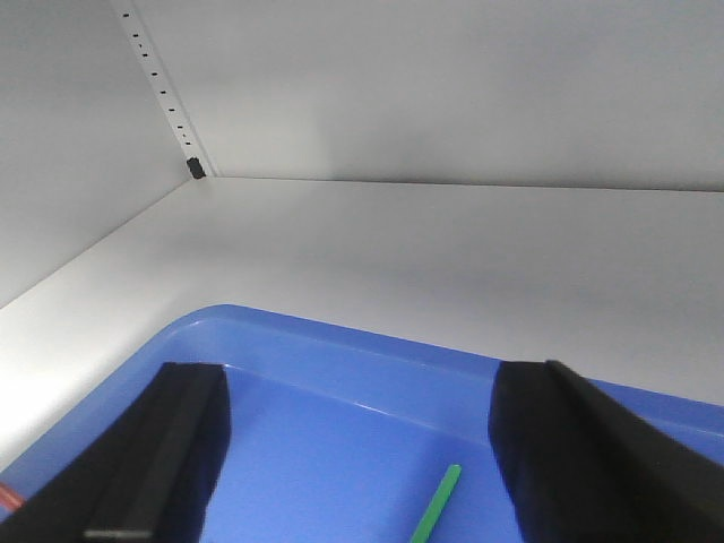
> Depth estimate for the green handle at pixel x=438, y=502, please. Give it in mm. A rough figure will do.
About 225 mm
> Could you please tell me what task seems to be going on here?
The gripper seems to be reaching into a container, perhaps to pick something up.
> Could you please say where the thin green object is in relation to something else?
The thin green object is in the blue container.
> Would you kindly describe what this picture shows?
Two dark, blurry gripper fingers are seen in front of a blue container holding a thin green object, with plain grey-white surfaces behind and a reddish object at the left edge.
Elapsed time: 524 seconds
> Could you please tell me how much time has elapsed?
524 seconds
